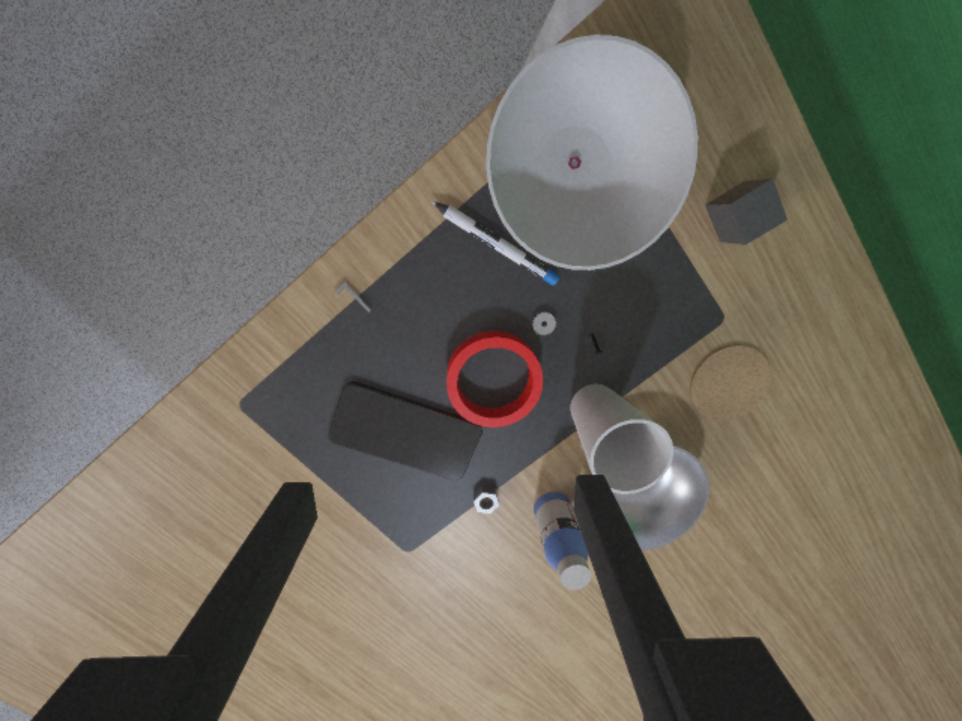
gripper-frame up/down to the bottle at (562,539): 22.6 cm down
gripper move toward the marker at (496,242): 3.3 cm to the right, 5.8 cm up and 29.6 cm forward
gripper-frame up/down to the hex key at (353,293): 1.1 cm up
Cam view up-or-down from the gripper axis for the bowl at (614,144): up
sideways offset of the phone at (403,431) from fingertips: 6.4 cm to the left
